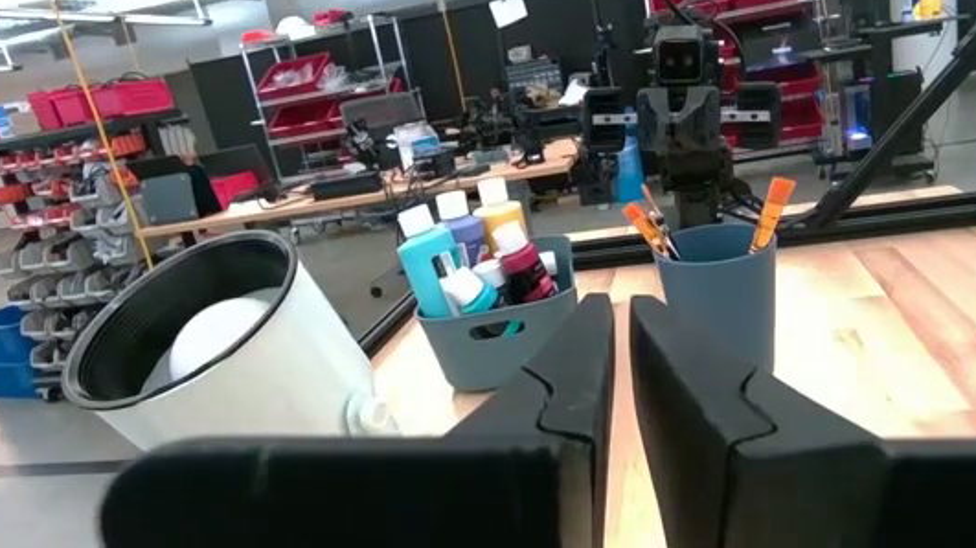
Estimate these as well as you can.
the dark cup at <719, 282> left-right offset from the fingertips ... Right: 8.8 cm
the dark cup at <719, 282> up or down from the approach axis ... Down
